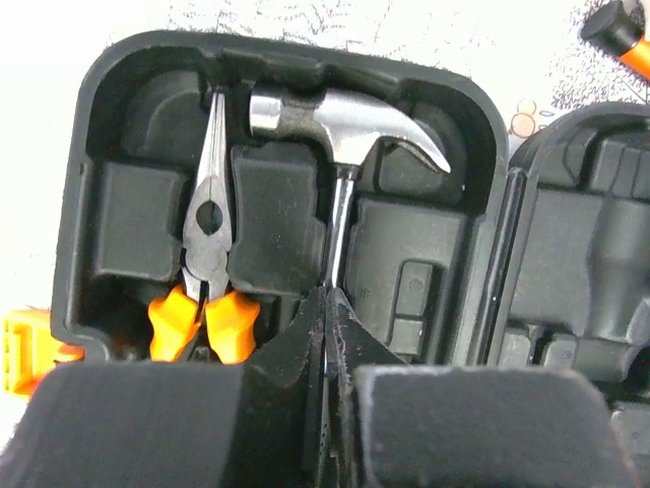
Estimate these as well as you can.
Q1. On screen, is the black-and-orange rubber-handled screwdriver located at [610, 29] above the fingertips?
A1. Yes.

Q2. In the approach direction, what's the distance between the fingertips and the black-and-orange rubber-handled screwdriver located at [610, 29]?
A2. About 7.9 cm, forward only.

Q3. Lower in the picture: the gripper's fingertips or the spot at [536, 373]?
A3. The spot at [536, 373] is lower in the picture.

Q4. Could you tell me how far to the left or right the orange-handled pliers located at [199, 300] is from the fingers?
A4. Estimate: 4.7 cm to the left.

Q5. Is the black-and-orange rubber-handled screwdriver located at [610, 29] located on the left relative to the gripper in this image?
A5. No.

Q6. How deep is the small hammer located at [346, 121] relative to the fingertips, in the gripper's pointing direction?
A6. Roughly 3.9 cm ahead of the tips.

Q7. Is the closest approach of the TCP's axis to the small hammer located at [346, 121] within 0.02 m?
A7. No.

